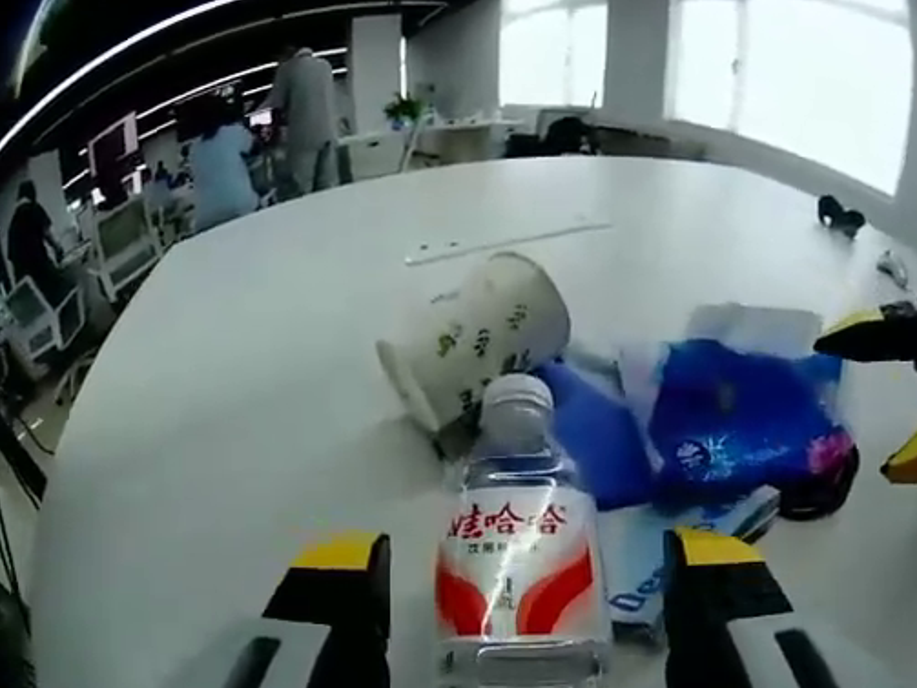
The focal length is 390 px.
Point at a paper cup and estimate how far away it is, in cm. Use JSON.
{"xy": [504, 323], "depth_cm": 17.5}
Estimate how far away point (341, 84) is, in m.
3.83
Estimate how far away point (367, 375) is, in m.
0.25
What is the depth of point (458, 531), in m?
0.11
